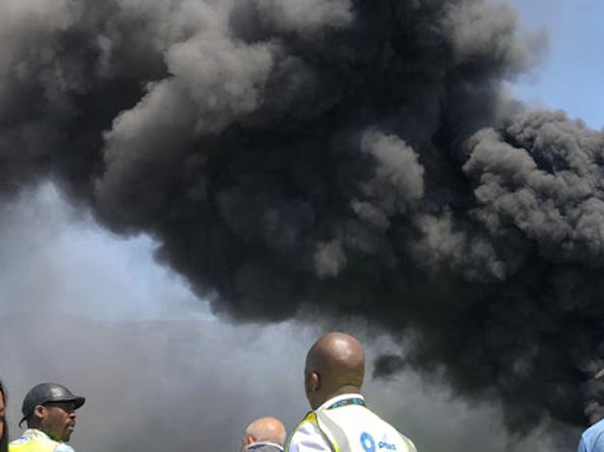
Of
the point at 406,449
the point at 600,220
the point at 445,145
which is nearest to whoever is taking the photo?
the point at 406,449

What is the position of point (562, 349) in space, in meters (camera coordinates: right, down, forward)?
(8.33, 3.95, 27.39)

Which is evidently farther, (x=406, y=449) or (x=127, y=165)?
(x=127, y=165)

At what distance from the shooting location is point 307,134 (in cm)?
3047

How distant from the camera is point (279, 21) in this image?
28.4m

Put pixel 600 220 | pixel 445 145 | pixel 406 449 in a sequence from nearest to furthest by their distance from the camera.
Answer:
pixel 406 449, pixel 600 220, pixel 445 145

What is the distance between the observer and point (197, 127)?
2801cm

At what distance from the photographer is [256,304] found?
99.0 feet

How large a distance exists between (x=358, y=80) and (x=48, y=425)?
2614 centimetres

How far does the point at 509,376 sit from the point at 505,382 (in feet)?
1.24

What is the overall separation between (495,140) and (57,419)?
85.2 ft

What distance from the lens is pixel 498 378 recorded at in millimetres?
29167

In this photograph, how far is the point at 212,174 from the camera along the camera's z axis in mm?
30271

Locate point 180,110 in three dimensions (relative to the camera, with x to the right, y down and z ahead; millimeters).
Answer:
(-3744, -3605, 27583)

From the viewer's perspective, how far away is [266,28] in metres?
28.9

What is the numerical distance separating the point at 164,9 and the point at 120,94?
3758 millimetres

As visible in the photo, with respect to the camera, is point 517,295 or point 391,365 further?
point 391,365

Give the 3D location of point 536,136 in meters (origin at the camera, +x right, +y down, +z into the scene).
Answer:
(7.50, -2.88, 27.43)

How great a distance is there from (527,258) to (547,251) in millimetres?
1105

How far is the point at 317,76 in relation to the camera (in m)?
28.4

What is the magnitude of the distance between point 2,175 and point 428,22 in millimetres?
15615

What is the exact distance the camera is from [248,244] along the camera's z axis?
98.5 feet
